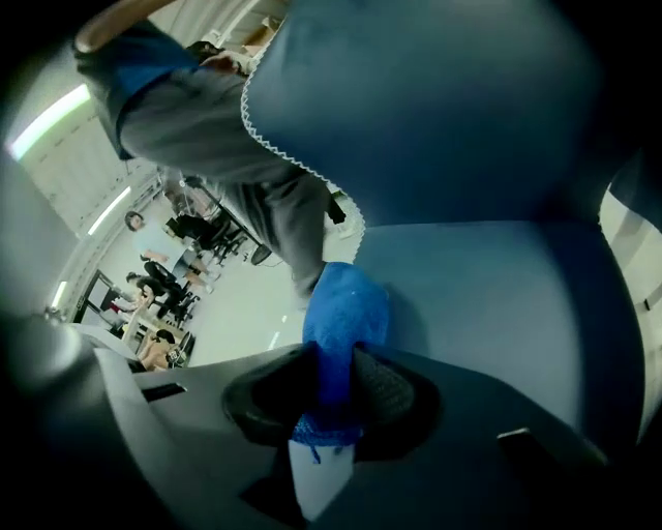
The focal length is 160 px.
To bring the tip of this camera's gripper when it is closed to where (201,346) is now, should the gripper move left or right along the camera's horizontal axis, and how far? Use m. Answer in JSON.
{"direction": "left", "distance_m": 1.430}

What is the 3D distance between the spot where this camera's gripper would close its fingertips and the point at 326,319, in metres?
0.01

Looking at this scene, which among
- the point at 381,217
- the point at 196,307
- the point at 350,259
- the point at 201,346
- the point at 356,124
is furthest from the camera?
the point at 196,307

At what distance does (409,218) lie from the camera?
0.20 m

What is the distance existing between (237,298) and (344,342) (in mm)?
1627

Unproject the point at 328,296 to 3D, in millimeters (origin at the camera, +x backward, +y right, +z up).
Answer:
(-120, -4, -24)

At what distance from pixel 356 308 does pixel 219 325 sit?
173.1cm

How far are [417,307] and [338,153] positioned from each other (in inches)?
7.37

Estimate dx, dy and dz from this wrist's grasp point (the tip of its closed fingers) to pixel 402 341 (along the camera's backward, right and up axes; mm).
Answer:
(-25, 71, -18)

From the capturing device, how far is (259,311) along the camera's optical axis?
1.08 meters

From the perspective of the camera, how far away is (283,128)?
13.3 cm

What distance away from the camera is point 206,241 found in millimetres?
2067

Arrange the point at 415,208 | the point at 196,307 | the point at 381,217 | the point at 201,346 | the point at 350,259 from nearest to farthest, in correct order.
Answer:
the point at 415,208
the point at 381,217
the point at 350,259
the point at 201,346
the point at 196,307

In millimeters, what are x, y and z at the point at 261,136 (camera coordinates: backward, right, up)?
(-136, -82, 145)

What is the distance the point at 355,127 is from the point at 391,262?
158 millimetres

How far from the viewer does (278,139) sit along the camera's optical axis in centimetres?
14.2

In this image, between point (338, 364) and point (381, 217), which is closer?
point (338, 364)

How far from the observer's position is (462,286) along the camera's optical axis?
0.417 feet

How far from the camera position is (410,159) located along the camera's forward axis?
0.14 meters

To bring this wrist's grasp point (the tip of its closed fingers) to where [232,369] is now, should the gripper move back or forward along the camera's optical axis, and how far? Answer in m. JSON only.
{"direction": "back", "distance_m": 0.051}

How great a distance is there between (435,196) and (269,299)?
1.15 m

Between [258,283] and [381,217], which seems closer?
[381,217]

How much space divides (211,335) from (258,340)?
0.86 metres

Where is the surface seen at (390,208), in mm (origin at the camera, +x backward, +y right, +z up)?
(-199, 77, 78)

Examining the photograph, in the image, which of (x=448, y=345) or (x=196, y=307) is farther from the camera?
(x=196, y=307)

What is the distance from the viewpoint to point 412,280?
0.531 ft

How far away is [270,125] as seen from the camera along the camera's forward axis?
12.9cm
